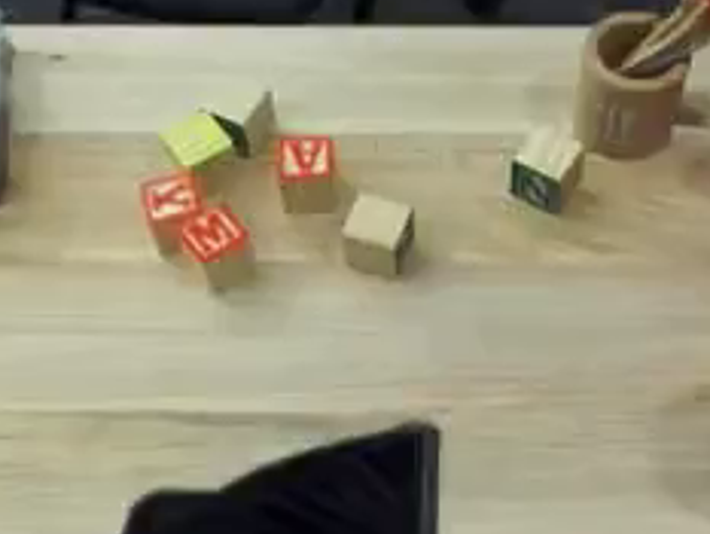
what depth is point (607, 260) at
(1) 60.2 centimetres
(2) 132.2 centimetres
1
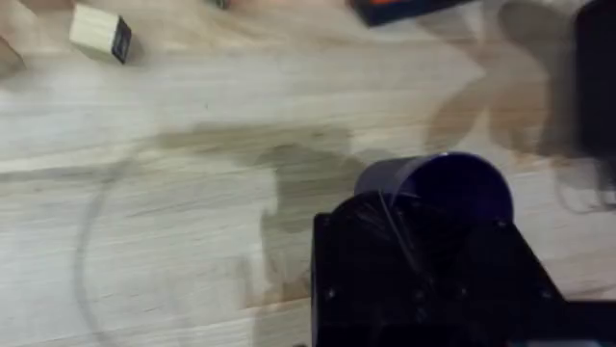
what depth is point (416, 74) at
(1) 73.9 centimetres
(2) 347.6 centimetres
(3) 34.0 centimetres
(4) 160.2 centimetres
3
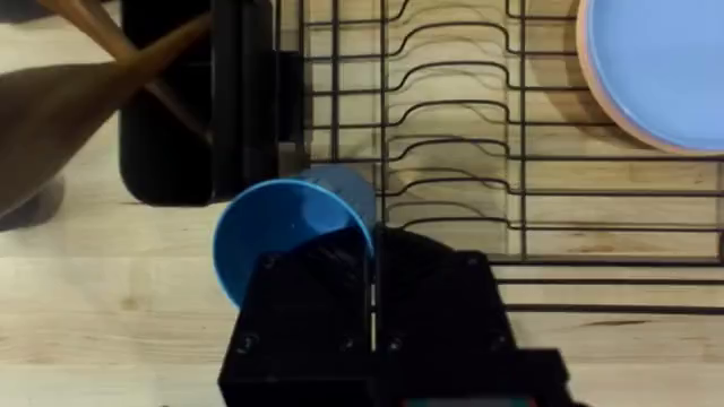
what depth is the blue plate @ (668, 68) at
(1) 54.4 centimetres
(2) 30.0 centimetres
2
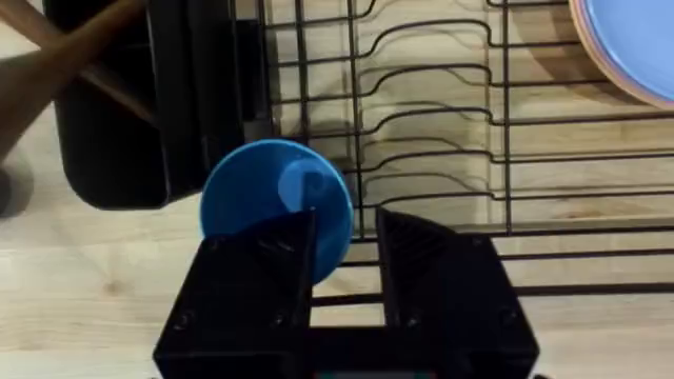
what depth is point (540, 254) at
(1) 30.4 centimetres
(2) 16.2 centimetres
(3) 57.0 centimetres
1
